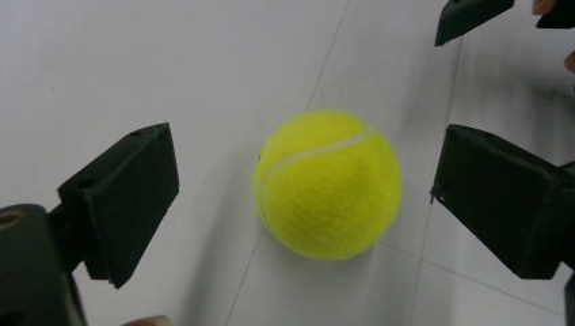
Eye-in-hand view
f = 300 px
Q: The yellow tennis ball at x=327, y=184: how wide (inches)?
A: 2.4
